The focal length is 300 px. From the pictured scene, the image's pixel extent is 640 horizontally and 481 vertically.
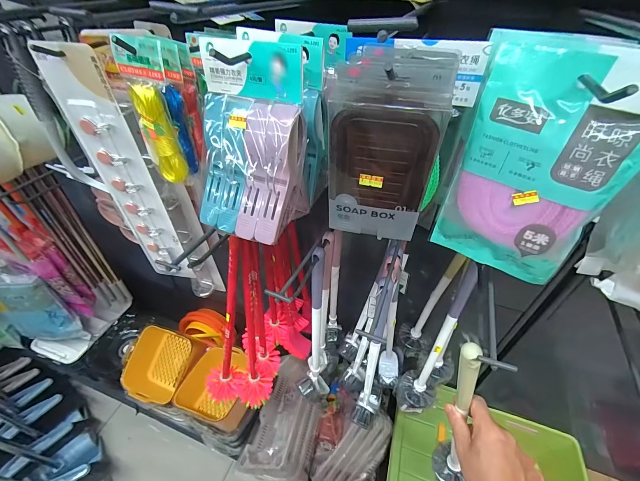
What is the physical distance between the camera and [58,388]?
4.242ft

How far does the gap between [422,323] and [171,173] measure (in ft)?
2.31

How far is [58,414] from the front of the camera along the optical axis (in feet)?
4.15

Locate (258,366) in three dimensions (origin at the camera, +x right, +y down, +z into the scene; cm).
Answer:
(-15.9, 32.6, 77.0)

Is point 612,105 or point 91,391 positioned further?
point 91,391

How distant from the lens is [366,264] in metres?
0.91

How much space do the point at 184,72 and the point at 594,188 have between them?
0.41 m

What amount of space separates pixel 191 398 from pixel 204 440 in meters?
0.23

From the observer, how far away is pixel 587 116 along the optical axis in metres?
0.24

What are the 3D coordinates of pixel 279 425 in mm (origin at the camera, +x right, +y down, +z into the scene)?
(-142, 656, 1055)

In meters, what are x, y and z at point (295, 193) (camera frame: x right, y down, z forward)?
(-0.029, -0.054, 0.343)

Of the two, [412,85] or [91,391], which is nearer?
[412,85]

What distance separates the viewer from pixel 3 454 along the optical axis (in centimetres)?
112.1

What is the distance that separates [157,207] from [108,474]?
151.8 centimetres

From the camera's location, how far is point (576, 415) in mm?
1138

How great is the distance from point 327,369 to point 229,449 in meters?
0.62

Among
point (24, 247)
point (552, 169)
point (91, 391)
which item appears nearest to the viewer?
point (552, 169)

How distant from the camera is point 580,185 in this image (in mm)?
258

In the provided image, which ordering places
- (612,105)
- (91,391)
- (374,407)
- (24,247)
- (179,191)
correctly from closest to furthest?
(612,105) → (179,191) → (374,407) → (24,247) → (91,391)

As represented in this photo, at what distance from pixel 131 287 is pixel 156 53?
1223 mm

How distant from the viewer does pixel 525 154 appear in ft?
0.90

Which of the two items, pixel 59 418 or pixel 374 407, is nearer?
pixel 374 407

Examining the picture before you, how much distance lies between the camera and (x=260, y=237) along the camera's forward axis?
0.34 m
